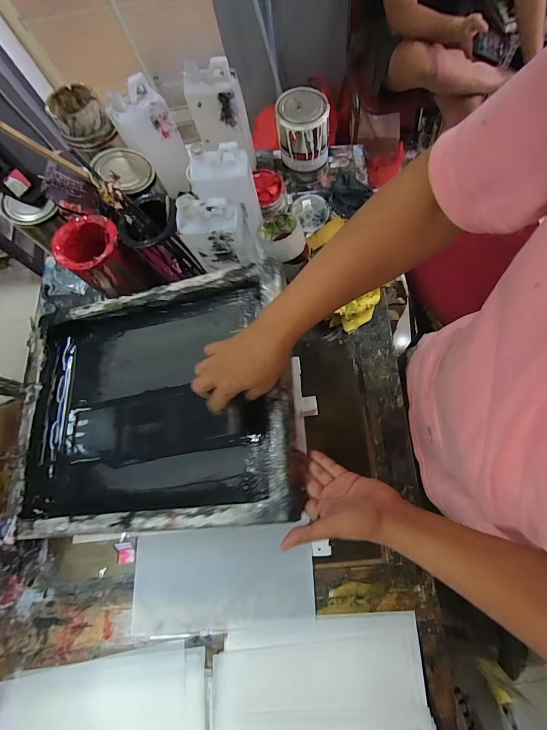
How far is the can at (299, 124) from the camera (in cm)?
69.0
